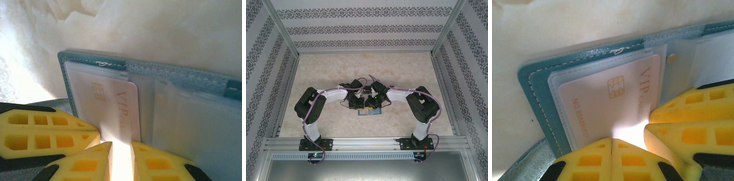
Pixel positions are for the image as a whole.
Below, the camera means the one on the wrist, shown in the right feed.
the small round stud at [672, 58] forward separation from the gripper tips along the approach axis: 1.8 centimetres
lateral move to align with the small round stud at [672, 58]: Right: 3.5 centimetres
